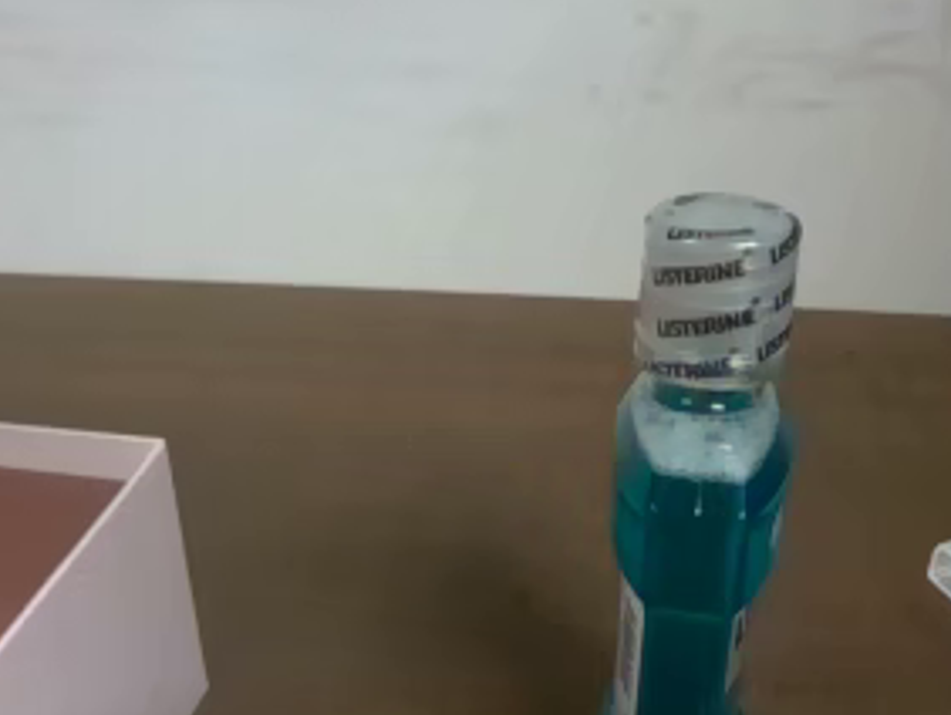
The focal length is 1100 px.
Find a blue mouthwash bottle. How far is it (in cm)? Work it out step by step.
Pixel: (699, 426)
Endpoints: (620, 550), (771, 557)
Span in the image = sqrt((771 - 620)**2 + (557 - 550)**2) = 151 px
Actual span ~ 3.1 cm
Depth = focal length * actual span / span in the image = 1100 * 3.1 / 151 = 22.6 cm
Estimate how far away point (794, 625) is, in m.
0.381
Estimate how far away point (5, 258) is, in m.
0.652
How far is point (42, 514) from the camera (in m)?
0.320
